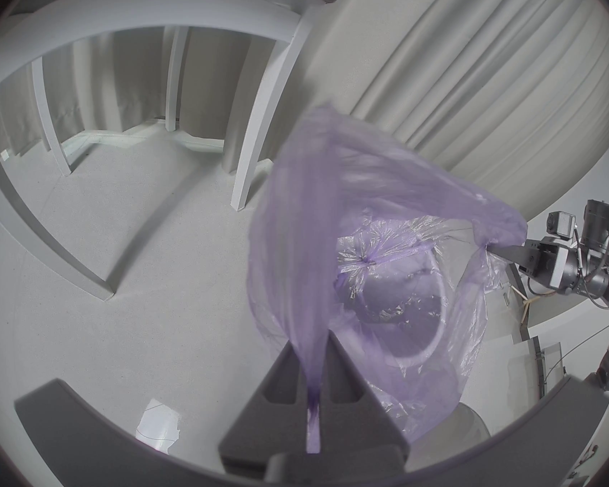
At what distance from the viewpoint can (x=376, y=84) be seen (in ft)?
1.11

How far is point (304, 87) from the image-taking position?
347 millimetres

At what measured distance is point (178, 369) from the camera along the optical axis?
0.24m

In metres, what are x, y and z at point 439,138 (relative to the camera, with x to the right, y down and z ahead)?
(0.415, -0.318, 0.440)

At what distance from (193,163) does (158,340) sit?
16.98 inches

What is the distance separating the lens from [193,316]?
0.957 ft

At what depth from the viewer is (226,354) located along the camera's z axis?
28.3 cm

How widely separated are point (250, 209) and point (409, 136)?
1.499ft

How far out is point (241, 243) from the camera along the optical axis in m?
0.39

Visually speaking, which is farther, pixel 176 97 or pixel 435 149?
pixel 435 149

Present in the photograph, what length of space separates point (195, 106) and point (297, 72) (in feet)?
0.91

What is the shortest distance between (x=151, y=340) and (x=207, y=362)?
103mm

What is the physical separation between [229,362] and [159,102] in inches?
27.45

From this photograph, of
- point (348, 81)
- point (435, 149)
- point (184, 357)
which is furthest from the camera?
point (435, 149)

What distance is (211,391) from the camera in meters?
0.24

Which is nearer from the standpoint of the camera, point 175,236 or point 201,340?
point 201,340

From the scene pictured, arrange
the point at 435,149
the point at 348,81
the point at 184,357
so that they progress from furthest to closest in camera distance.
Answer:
1. the point at 435,149
2. the point at 348,81
3. the point at 184,357

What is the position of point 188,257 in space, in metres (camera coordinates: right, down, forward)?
(-0.229, 0.030, 0.335)

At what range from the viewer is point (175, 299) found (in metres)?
0.29

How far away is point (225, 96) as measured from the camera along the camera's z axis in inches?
14.42

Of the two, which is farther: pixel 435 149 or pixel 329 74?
pixel 435 149

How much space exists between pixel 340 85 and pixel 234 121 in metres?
0.24

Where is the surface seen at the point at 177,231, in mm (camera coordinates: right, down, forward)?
(-267, -22, 348)
